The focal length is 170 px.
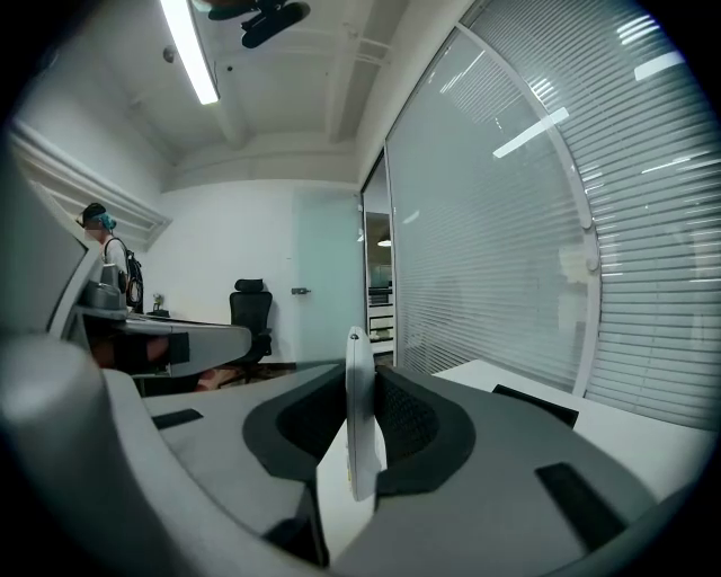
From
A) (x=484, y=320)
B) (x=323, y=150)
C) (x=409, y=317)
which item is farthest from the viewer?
(x=323, y=150)

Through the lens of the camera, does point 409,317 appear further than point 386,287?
No

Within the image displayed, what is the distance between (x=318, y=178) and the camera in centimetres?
214.4

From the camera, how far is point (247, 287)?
5.838 feet

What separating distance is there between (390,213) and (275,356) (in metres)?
2.122

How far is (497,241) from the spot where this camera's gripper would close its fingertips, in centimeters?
64.8

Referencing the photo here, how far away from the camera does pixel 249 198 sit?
190.0 centimetres

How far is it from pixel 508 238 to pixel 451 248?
11.08 inches

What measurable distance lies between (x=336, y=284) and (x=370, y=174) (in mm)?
1395

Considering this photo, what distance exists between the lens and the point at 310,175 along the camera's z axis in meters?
2.125

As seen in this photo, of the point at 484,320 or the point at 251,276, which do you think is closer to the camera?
the point at 484,320

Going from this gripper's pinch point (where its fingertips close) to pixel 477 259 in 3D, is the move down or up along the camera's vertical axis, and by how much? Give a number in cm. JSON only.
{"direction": "up", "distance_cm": 15.2}

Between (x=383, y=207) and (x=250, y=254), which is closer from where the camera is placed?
(x=250, y=254)

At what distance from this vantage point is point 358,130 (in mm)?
2017

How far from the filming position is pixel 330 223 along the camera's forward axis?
6.933 feet

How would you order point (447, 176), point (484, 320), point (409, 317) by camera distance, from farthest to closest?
1. point (409, 317)
2. point (447, 176)
3. point (484, 320)

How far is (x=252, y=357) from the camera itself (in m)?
1.389

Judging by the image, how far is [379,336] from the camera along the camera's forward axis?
2.399 m

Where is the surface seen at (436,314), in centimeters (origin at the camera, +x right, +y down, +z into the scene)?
(38.8, 15.7, 84.7)

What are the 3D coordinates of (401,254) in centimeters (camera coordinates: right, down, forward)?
(27.5, -21.9, 117.4)

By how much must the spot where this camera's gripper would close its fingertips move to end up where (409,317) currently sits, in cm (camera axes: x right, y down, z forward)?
(32.3, 16.4, 100.9)

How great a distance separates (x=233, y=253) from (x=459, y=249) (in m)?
2.408

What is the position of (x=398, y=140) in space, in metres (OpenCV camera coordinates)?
(0.271, -1.103, 1.053)

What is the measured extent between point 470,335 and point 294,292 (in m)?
1.831

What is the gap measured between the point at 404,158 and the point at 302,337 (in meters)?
2.146

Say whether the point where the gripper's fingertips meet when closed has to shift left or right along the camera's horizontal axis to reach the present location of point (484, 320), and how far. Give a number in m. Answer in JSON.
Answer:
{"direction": "right", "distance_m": 0.472}

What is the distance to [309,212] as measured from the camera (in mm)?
2056
